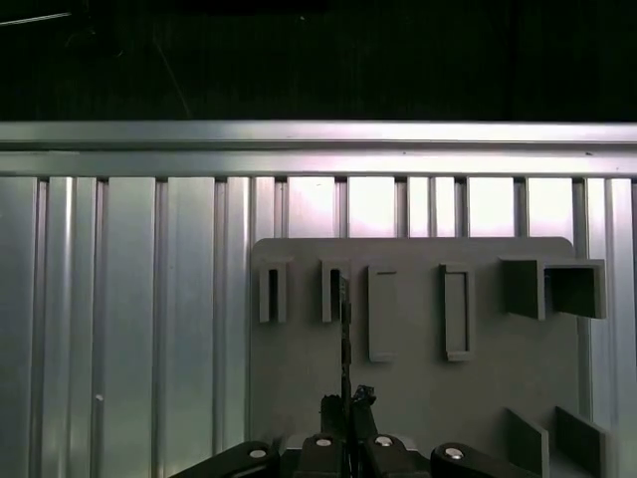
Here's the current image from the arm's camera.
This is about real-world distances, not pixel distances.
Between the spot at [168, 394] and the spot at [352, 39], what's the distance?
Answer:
About 41.7 in.
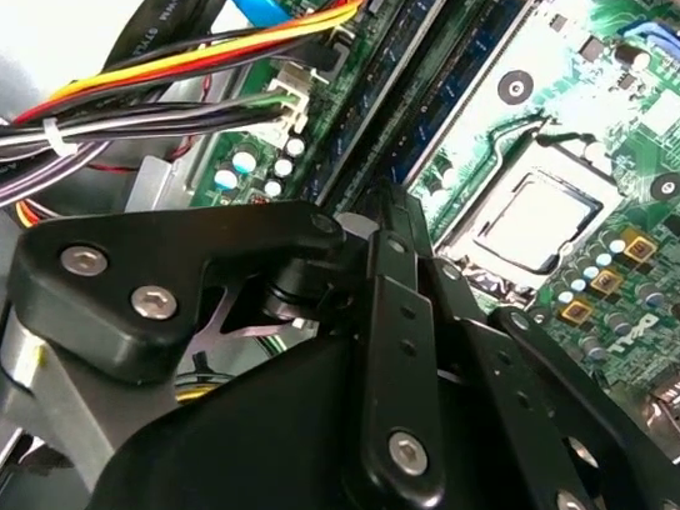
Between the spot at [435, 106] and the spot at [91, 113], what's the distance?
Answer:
About 4.0 in.
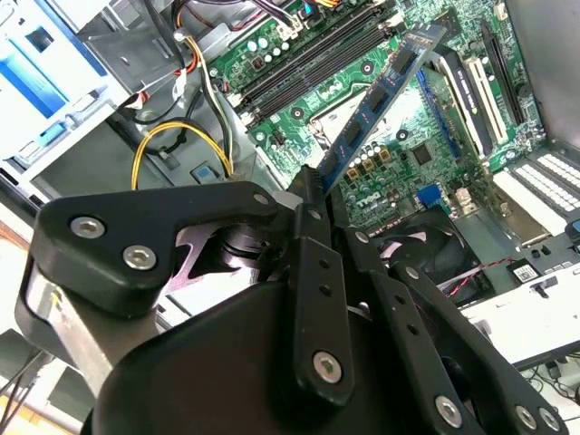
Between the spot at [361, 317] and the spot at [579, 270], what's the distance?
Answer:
About 9.0 in.
